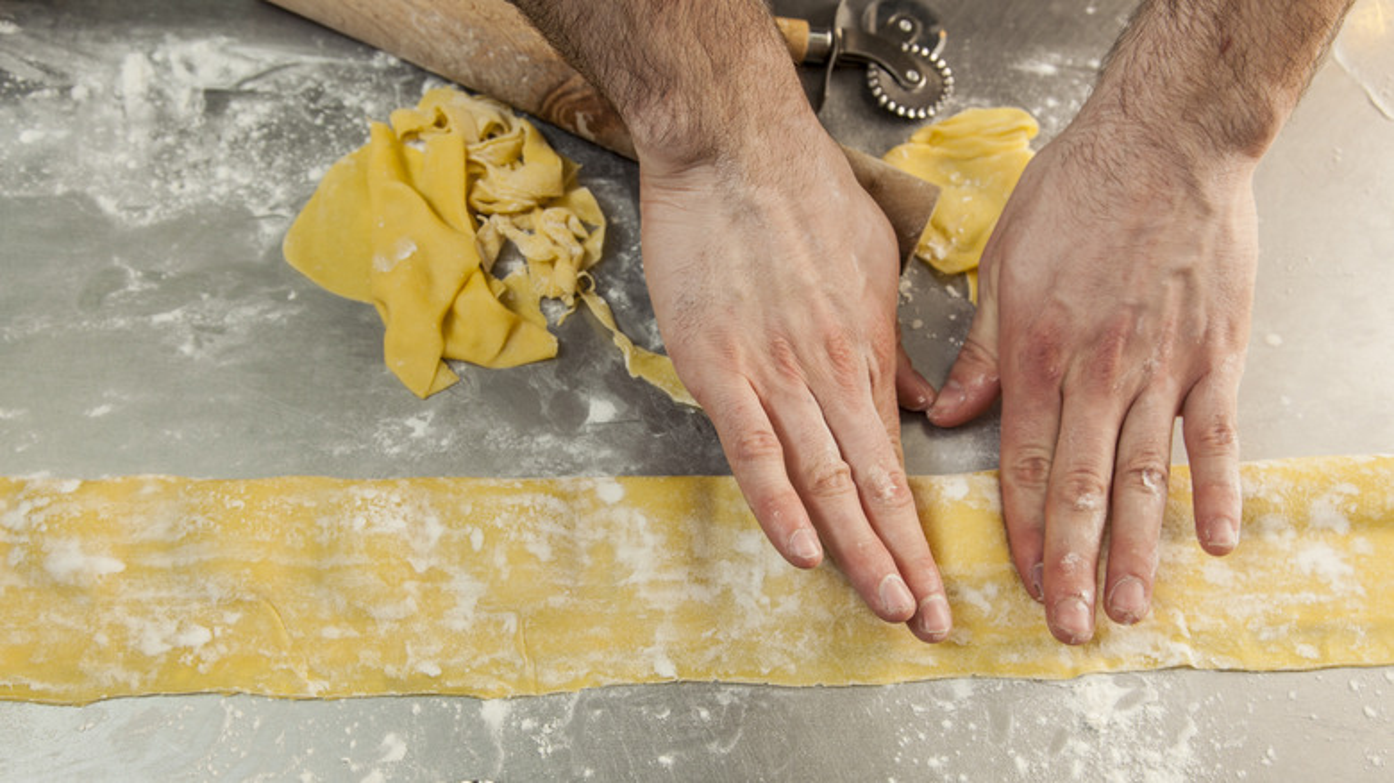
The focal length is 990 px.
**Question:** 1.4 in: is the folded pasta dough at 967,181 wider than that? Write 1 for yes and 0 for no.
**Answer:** 1

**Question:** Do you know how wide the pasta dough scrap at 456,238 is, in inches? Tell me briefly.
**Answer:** Roughly 3.6 in.

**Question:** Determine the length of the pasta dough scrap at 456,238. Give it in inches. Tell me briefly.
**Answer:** Roughly 5.5 in at its longest.

